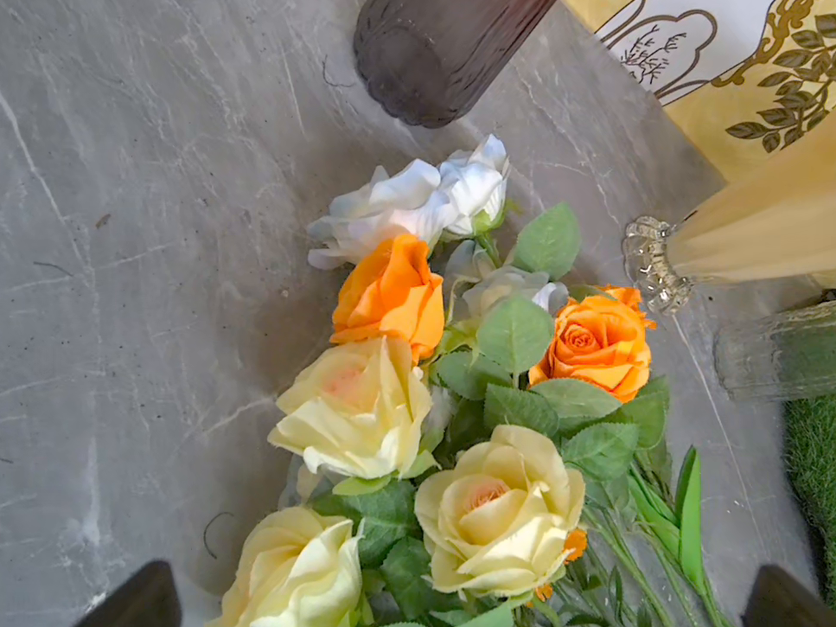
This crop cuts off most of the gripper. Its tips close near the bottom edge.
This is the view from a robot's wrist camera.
Q: Robot hand: nearer to the orange fabric rose @ column 393, row 289 or to the soft cream bloom @ column 497, row 508?
A: The soft cream bloom
